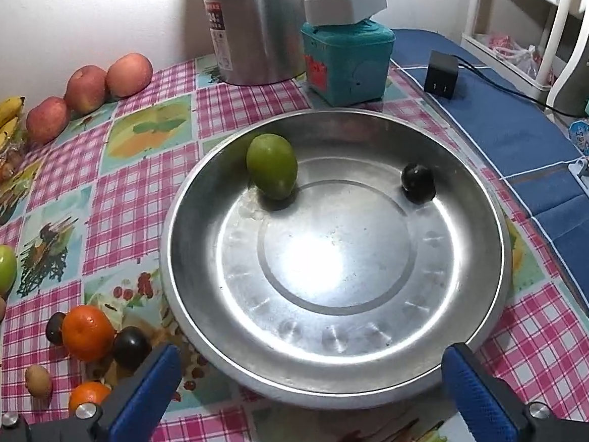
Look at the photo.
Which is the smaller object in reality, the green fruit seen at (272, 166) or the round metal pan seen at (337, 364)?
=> green fruit
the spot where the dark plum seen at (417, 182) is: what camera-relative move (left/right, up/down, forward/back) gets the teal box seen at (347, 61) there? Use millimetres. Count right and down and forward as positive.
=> (49, 128, -25)
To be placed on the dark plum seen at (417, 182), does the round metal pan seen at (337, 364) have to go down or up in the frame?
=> up
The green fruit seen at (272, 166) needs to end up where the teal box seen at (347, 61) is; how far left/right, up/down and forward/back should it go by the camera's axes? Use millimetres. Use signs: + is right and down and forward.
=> (63, -119, 32)
